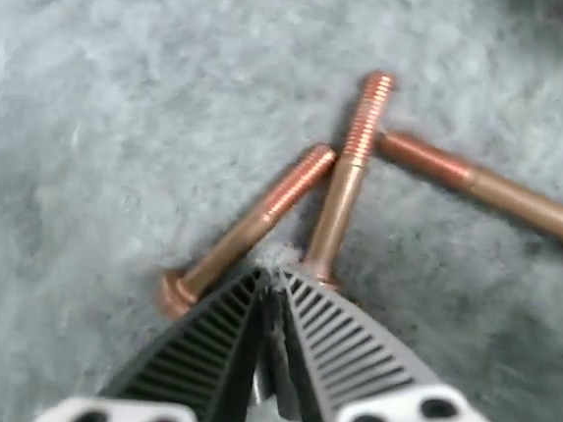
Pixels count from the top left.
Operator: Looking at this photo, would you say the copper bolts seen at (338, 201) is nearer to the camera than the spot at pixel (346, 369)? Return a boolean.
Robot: false
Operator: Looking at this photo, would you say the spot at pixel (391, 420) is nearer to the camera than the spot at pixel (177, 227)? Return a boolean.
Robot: true
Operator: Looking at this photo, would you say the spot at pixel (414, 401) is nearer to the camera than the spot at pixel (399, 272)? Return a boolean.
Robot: true
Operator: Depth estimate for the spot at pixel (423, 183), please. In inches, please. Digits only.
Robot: 5.6
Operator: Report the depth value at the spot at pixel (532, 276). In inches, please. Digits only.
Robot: 5.4
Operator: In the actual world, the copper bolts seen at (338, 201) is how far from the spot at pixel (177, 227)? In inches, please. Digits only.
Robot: 2.3
